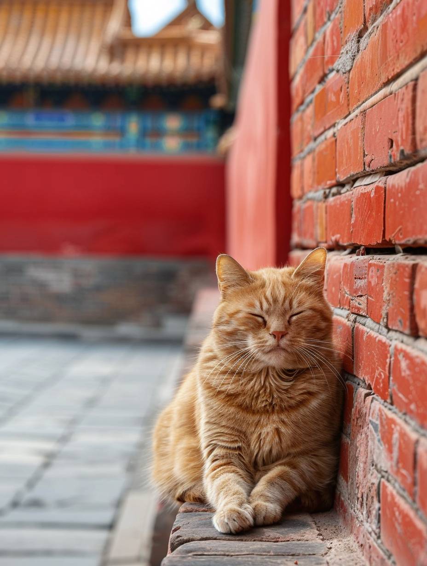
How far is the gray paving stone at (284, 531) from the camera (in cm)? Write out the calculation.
Opposite edges: (170, 531), (313, 519)
Physical span ≈ 27.0 cm
Span in the image = √((313 − 170)² + (531 − 519)²) = 144 px
Focal length ≈ 600 px
Distance from the camera = focal length × physical span / span in the image = 600 × 27.0 / 144 = 112.5 cm
